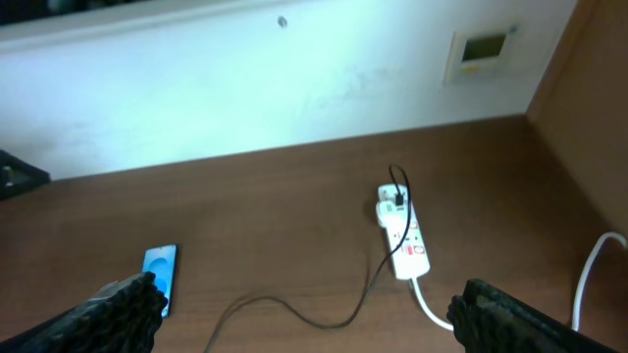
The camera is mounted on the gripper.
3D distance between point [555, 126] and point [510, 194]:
20.5 cm.
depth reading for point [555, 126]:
72.7 cm.
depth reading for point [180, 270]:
67.7 cm.
